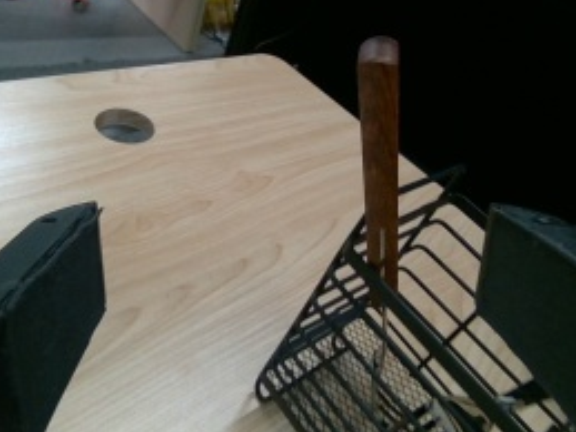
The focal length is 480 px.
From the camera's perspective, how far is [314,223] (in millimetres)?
385

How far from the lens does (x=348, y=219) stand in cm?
40.2

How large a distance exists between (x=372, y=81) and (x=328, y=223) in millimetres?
268

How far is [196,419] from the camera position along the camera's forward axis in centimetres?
24.3

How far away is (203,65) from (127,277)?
11.95 inches

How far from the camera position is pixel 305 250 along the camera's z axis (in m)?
0.359

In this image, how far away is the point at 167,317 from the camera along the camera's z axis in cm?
27.9

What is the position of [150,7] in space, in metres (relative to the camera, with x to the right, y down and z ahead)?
(-0.600, -0.906, 2.022)

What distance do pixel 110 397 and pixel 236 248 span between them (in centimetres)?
13.3

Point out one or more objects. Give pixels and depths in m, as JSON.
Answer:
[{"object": "wooden handle", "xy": [379, 159], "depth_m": 0.139}]

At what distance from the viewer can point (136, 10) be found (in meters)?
2.080

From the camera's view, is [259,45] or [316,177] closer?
[316,177]

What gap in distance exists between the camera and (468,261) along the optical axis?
421 millimetres

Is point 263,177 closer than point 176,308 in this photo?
No

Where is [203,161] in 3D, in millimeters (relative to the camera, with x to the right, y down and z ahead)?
(-70, -45, 394)

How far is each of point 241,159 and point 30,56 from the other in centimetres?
149.3

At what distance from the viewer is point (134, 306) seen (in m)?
0.276

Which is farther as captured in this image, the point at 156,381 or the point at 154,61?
the point at 154,61
